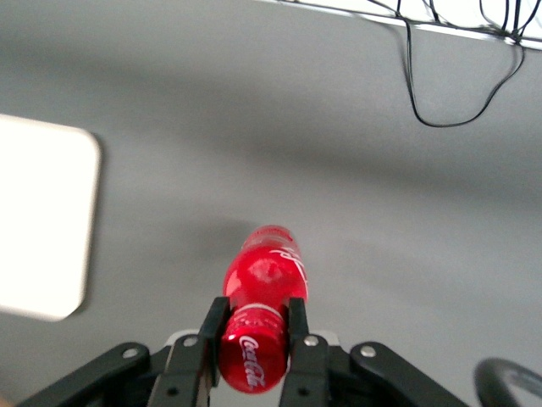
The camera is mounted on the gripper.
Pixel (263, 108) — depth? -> 41.9cm
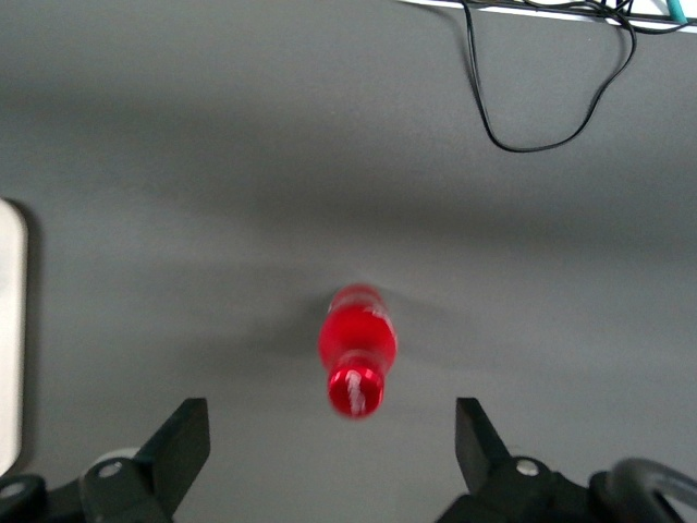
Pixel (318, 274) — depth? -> 37.6cm
